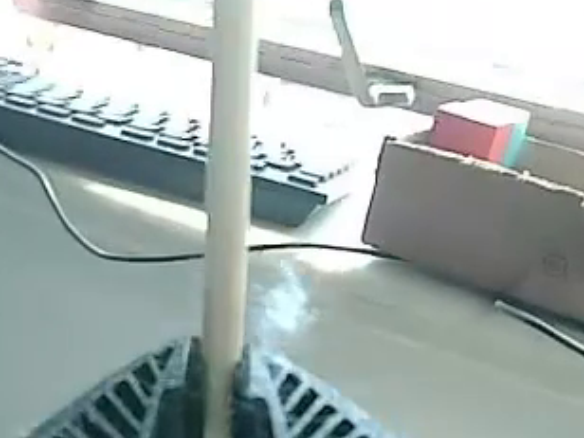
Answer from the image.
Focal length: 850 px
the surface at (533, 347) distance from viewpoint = 0.35 metres
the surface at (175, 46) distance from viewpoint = 0.82 metres
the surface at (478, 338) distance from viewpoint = 0.35 metres
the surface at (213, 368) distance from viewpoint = 0.13 metres
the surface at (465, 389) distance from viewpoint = 0.38 metres
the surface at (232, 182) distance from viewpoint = 0.12 metres
